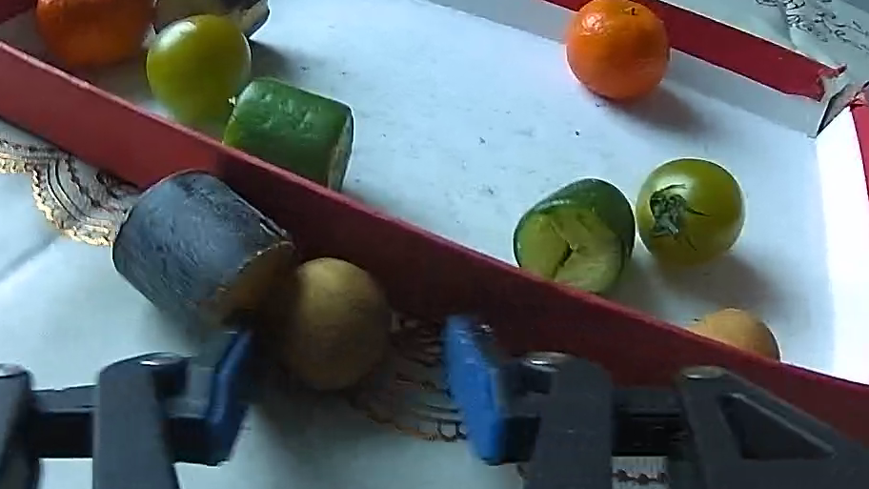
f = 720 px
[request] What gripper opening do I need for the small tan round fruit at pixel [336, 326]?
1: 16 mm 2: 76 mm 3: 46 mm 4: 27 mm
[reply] 4
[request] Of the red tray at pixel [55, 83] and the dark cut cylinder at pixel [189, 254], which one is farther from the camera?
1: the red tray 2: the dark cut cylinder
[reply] 1
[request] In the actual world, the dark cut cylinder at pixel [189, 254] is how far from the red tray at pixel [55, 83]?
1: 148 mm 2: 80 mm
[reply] 2
